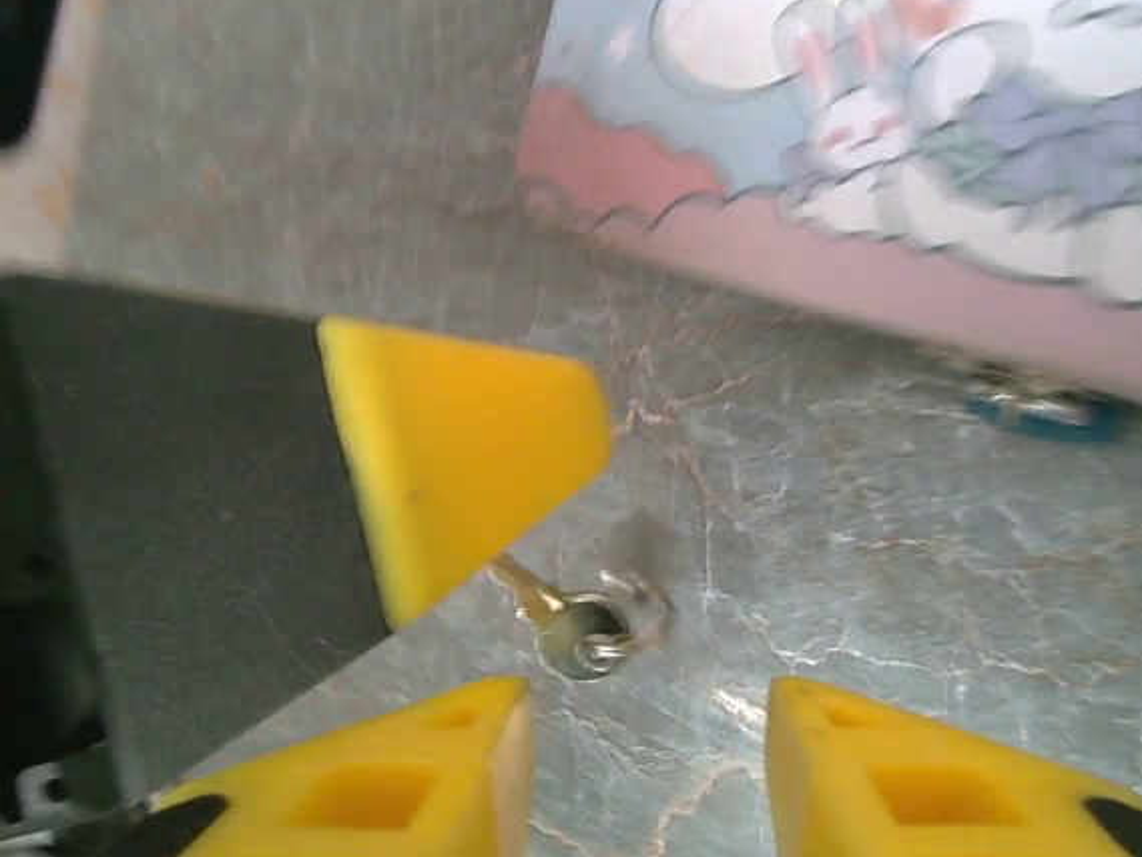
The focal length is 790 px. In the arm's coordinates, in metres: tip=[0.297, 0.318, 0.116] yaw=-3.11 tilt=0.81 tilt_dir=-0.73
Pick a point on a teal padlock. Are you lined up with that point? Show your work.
Teal padlock: pixel (1042, 406)
Going straight down, the gripper lands at: (921, 606)
Error right in the image ~ 0.025 m
Error up in the image ~ 0.042 m
Image right, in the arm's axes = (cos(yaw), sin(yaw)) = (cos(-3.11), sin(-3.11)) = (-1.000, -0.032)
Image up, in the arm's axes = (-sin(yaw), cos(yaw)) = (0.032, -1.000)
Move = error right * image right + error up * image up = 0.025 * (-1.000, -0.032) + 0.042 * (0.032, -1.000) = (-0.024, -0.043) m
Goal = tip + move = (0.297, 0.318) + (-0.024, -0.043) = (0.273, 0.275) m
Length of the move = sqrt((-0.024)**2 + (-0.043)**2) = 0.049 m
Lined up (within 0.02 m)? 0.049 >= 0.02, so no
